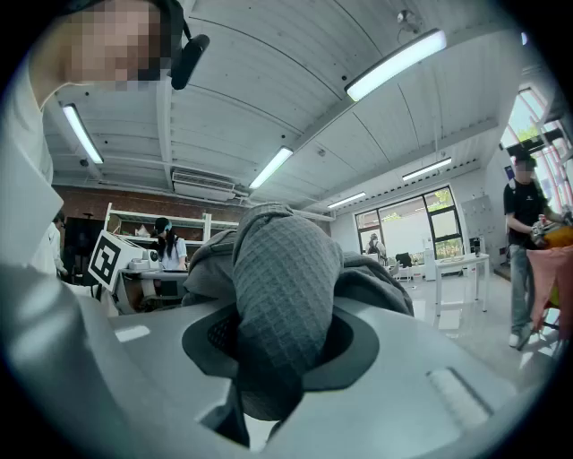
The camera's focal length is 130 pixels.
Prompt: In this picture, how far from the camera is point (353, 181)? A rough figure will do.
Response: about 316 centimetres

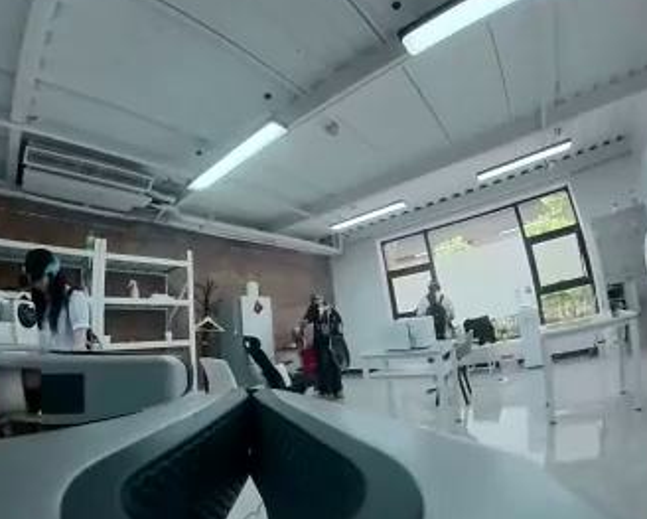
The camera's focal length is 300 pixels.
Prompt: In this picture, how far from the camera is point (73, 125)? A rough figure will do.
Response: about 189 centimetres

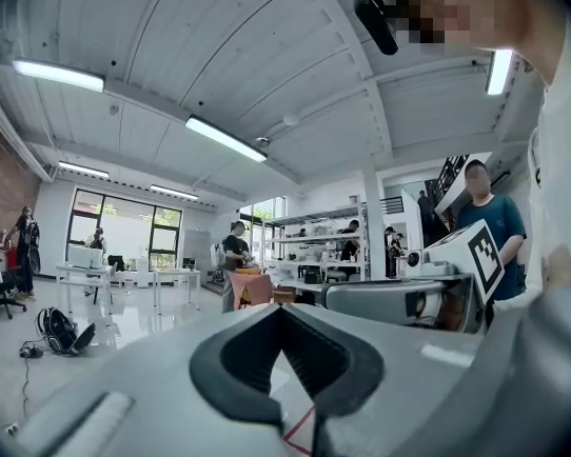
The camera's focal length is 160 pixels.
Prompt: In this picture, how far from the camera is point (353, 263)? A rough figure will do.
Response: about 213 centimetres

